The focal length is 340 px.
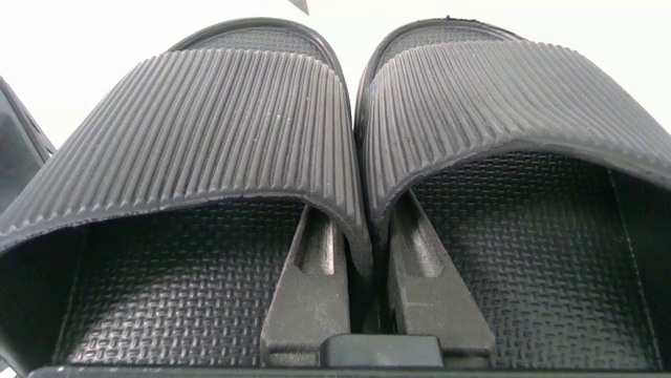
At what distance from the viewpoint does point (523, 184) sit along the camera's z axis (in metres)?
0.125

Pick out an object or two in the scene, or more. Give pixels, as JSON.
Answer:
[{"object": "black slippers", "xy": [232, 116]}]

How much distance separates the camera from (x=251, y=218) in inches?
4.10

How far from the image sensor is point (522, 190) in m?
0.125
